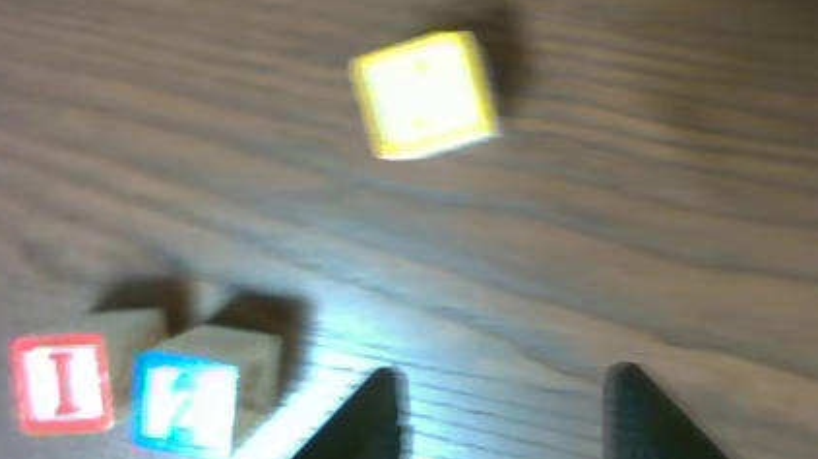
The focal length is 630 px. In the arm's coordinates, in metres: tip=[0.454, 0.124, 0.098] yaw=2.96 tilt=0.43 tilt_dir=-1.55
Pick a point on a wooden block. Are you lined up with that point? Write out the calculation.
Wooden block: at (70, 361)
Spot straight below the gripper: (531, 290)
Offset right in the picture ≈ -0.137 m
Offset up in the picture ≈ -0.020 m
Picture right, in the arm's axes = (cos(yaw), sin(yaw)) = (cos(2.96), sin(2.96)) = (-0.984, 0.181)
Picture up, in the arm's axes = (-sin(yaw), cos(yaw)) = (-0.181, -0.984)
Move = offset right * picture right + offset up * picture up = -0.137 * (-0.984, 0.181) + (-0.020) * (-0.181, -0.984) = (0.138, -0.005) m
New position = tip + move = (0.454, 0.124) + (0.138, -0.005) = (0.592, 0.119) m
Length of the move = sqrt(0.138^2 + (-0.005)^2) = 0.138 m
Lined up (within 0.02 m)? 0.138 >= 0.02, so no
